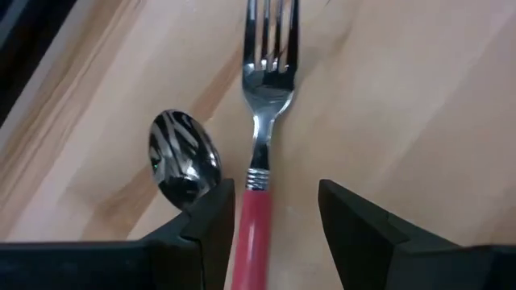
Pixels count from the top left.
Relative to the spoon near (184,157), the gripper is on the right.
Since the fork near (262,121) won't move, the spoon near (184,157) must go to the right in the image to meet it.
best vertical move in the frame to get away from the spoon near (184,157): down
